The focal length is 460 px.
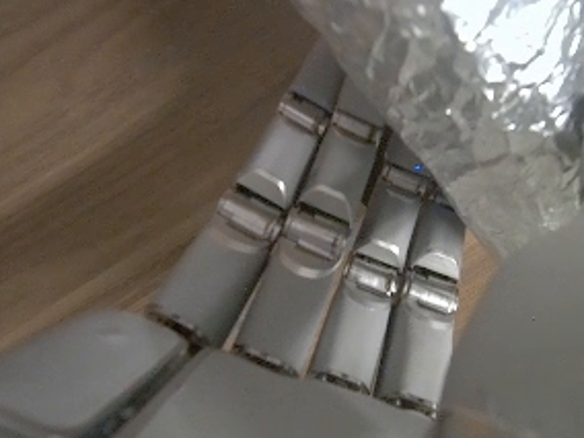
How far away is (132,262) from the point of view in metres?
0.29

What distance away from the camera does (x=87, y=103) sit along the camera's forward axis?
9.42 inches

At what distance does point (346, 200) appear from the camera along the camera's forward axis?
0.373 feet

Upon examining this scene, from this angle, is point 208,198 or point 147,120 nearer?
point 147,120

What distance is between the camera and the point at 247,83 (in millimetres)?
261

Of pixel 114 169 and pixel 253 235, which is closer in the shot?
pixel 253 235

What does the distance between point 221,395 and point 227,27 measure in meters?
0.21

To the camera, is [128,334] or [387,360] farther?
[387,360]

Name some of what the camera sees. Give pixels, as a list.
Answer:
- foil [502,11]

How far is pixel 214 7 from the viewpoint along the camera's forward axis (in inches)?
9.35

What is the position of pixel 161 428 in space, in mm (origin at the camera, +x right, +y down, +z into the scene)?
(-17, 26, 63)

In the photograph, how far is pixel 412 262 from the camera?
0.377 ft

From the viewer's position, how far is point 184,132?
0.860 ft

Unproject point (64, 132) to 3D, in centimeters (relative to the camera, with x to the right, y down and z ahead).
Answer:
(-10.3, -3.5, 24.2)

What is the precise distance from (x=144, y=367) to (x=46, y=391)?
0.01 metres

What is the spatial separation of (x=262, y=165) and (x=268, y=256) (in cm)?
2.1

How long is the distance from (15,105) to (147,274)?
0.11 meters

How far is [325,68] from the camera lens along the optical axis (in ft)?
0.42
